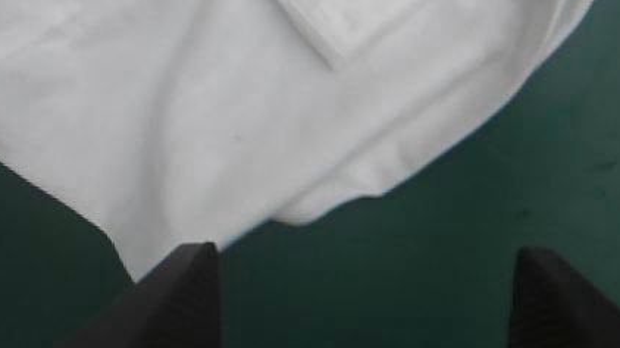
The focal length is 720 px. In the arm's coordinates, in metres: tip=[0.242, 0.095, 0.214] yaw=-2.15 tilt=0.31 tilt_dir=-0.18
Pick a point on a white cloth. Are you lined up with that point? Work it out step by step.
White cloth: pixel (213, 9)
Spot straight below the gripper: (406, 169)
Gap right in the picture ≈ -0.072 m
Gap up in the picture ≈ 0.056 m
Picture right, in the arm's axes = (cos(yaw), sin(yaw)) = (cos(-2.15), sin(-2.15)) = (-0.547, -0.837)
Picture up, in the arm's axes = (-sin(yaw), cos(yaw)) = (0.837, -0.547)
Move = gap right × picture right + gap up × picture up = -0.072 × (-0.547, -0.837) + 0.056 × (0.837, -0.547) = (0.086, 0.030) m
New position = tip + move = (0.242, 0.095) + (0.086, 0.030) = (0.328, 0.125) m
Length of the move = √(0.086² + 0.030²) = 0.091 m
Lined up (within 0.02 m)? 0.091 ≥ 0.02, so no
